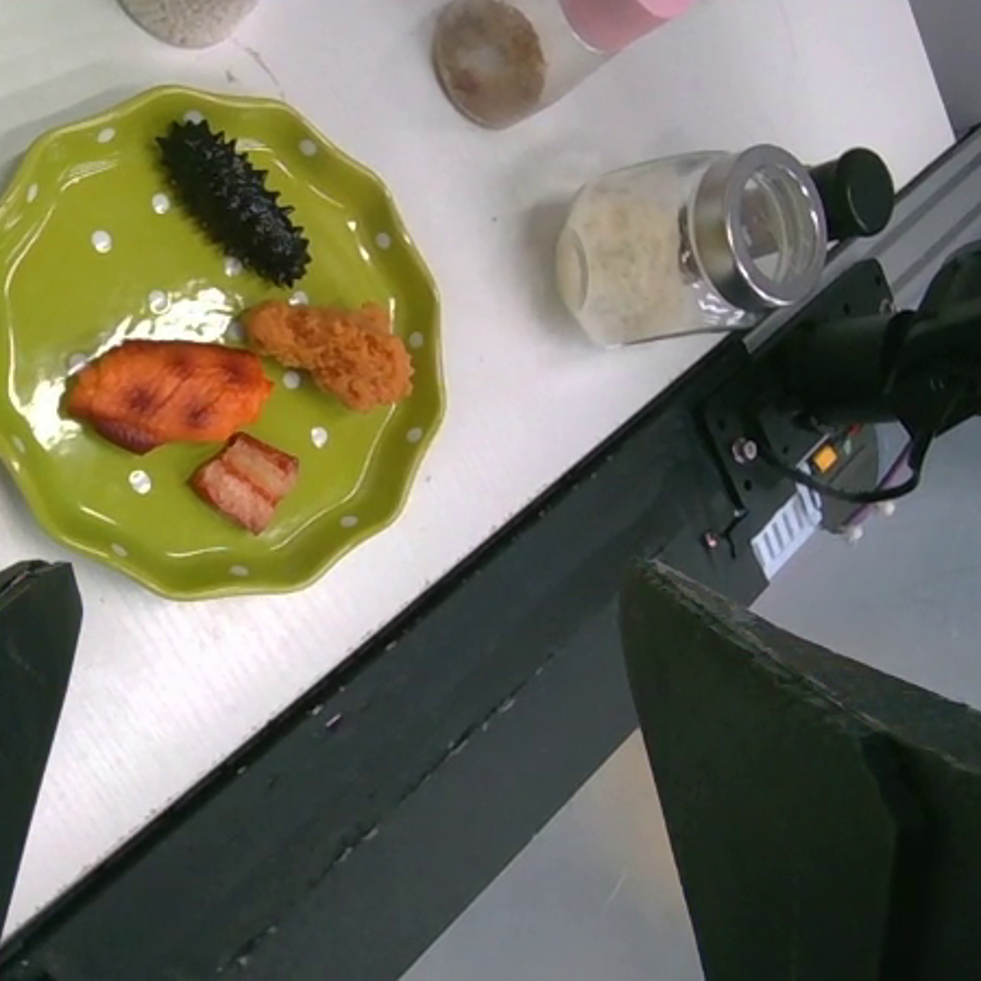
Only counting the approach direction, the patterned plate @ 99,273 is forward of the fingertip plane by 19.8 cm.
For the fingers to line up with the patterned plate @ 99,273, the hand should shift 9.4 cm left.
